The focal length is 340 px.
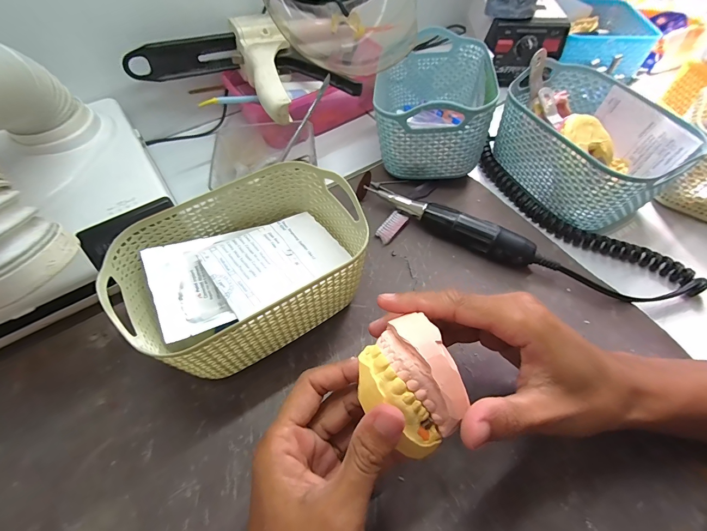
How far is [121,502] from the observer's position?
8.80 inches

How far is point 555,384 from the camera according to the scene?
185 millimetres

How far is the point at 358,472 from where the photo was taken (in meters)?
0.16

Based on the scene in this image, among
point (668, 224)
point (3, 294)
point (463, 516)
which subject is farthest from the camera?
point (668, 224)

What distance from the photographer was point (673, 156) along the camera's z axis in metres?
0.32

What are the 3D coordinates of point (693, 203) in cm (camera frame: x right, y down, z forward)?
(34.4, -6.3, 34.7)

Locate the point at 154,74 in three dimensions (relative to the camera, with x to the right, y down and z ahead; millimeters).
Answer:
(-209, -201, 360)

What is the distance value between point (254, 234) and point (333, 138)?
23.0cm

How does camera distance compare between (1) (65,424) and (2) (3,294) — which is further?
(1) (65,424)

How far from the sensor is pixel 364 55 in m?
0.45

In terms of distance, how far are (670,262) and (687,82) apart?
28.8 cm

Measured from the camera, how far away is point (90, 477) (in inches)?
9.03

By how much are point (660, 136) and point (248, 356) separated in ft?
1.39

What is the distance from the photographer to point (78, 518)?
0.22 meters

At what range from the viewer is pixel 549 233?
13.68 inches

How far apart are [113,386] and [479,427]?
0.874 ft

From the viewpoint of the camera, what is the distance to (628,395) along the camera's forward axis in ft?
0.64

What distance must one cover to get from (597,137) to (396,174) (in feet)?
0.65

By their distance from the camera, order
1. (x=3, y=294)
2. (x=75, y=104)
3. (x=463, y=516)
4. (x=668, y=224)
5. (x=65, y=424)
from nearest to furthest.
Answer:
(x=3, y=294) → (x=463, y=516) → (x=65, y=424) → (x=75, y=104) → (x=668, y=224)

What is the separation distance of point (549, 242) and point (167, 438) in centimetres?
37.1

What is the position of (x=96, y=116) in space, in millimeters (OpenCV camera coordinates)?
(-245, -141, 326)

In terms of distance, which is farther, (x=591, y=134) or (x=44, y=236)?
(x=591, y=134)

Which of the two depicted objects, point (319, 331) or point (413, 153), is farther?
point (413, 153)
